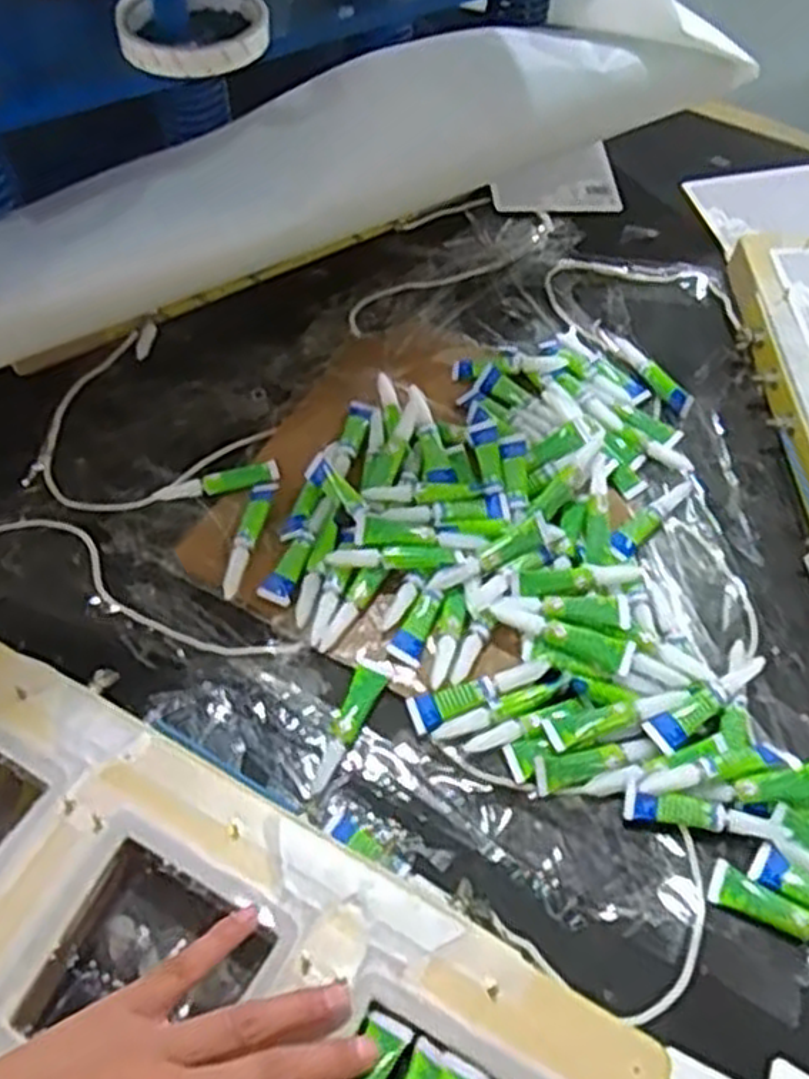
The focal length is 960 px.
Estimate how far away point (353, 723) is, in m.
0.526
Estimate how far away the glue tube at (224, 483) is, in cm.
63.5
